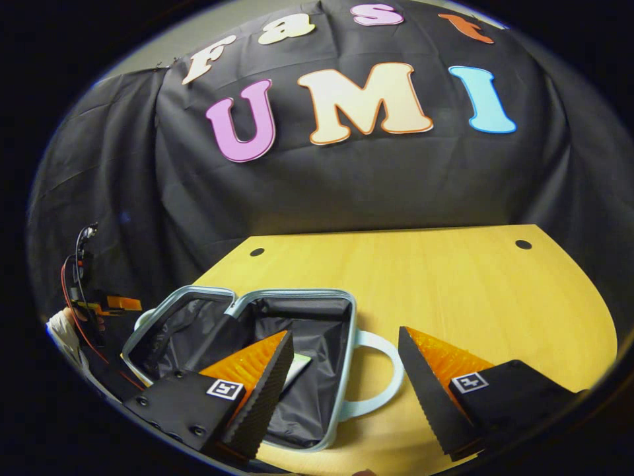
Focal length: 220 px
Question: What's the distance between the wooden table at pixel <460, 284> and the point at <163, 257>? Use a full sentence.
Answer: The estimated distance from the point at <163, 257> to the wooden table at pixel <460, 284> is 1072 mm.

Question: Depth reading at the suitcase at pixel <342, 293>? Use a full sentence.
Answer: From the lens, the suitcase at pixel <342, 293> is about 339 mm away.

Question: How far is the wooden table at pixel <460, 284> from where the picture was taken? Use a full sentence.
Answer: The distance between the lens and the wooden table at pixel <460, 284> is 374 mm.

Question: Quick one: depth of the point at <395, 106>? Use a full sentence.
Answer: The range from the camera to the point at <395, 106> is 476 mm.

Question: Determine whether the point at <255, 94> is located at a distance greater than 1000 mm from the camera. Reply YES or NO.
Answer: NO

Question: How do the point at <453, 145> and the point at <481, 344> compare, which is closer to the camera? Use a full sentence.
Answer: When the point at <453, 145> and the point at <481, 344> are compared by distance to the camera, the closer is the point at <481, 344>.

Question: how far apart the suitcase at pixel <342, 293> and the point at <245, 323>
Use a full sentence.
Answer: The direct distance between the suitcase at pixel <342, 293> and the point at <245, 323> works out to 200 mm.

